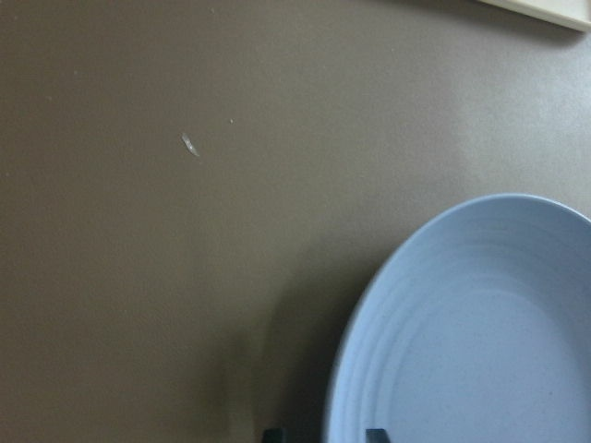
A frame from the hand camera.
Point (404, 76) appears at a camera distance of 23.6 centimeters.
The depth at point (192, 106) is 18.8 centimeters.
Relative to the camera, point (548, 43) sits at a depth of 28.5 centimeters.
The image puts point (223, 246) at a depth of 18.4 centimeters.
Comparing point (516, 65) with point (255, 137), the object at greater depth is point (516, 65).
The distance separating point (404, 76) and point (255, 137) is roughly 9.7 centimeters.
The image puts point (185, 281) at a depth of 17.6 centimeters.
